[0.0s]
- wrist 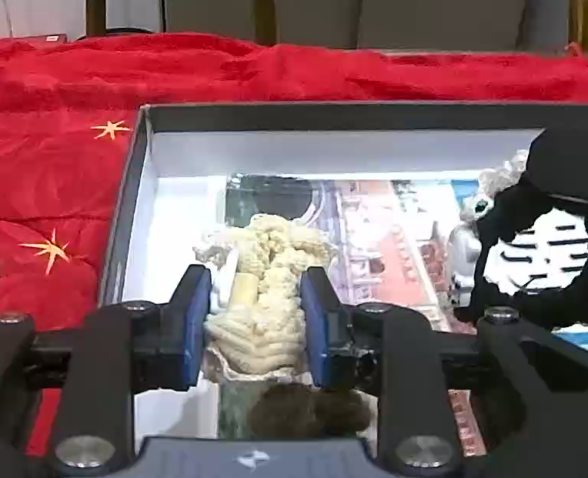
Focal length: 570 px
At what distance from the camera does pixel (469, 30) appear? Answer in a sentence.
That's 135.2 centimeters.
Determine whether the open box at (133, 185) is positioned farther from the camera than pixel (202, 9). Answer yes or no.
No.
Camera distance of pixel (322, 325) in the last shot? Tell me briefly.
Estimated at 11.2 centimeters.
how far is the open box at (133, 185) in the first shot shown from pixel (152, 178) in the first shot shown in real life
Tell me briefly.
Estimated: 2.8 centimeters.
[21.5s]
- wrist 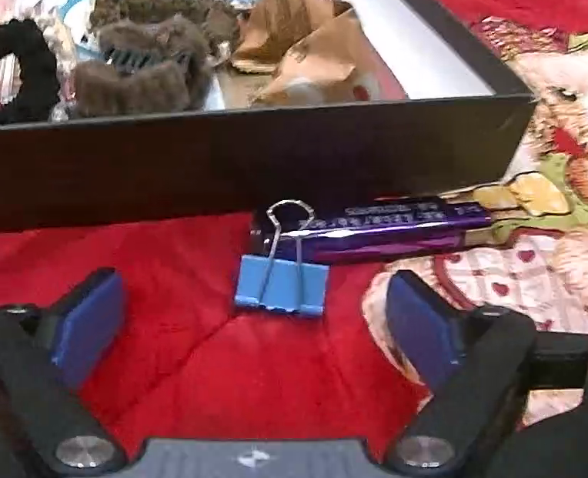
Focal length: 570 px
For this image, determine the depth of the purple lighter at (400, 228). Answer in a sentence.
It's about 18.7 centimeters away.
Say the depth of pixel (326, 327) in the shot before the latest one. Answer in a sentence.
Its depth is about 11.0 centimeters.
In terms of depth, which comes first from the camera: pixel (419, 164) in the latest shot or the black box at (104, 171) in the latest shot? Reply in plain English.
The black box at (104, 171) in the latest shot, it seems.
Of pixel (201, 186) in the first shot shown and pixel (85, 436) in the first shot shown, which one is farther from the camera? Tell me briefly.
Pixel (201, 186) in the first shot shown.
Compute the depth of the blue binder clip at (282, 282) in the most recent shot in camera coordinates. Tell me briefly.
Close to 17.2 centimeters.
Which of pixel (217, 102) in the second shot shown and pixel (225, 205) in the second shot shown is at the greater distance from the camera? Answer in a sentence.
Pixel (217, 102) in the second shot shown is more distant.
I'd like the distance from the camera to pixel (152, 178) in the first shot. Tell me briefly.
About 24.7 centimeters from the camera.
